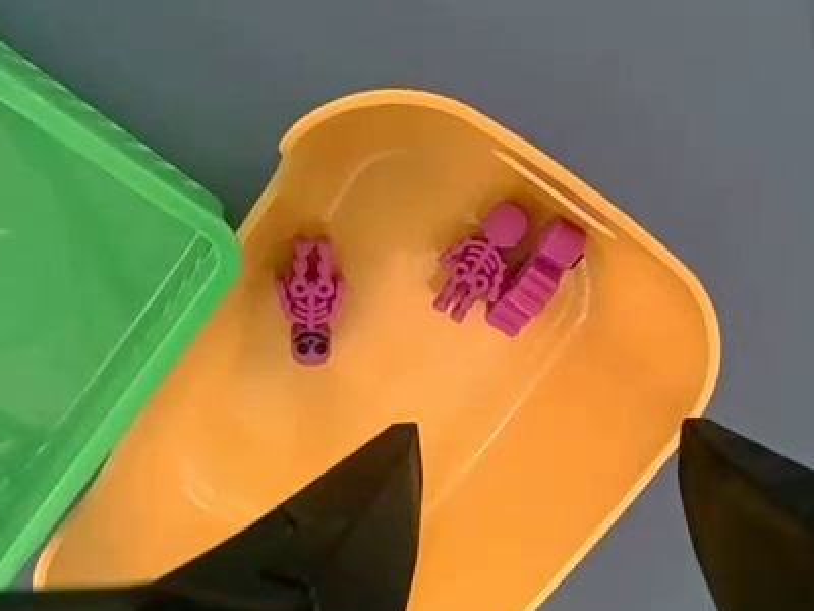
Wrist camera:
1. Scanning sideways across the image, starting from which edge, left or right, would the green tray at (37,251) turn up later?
Right.
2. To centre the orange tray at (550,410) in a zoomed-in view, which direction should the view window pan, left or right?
Right.
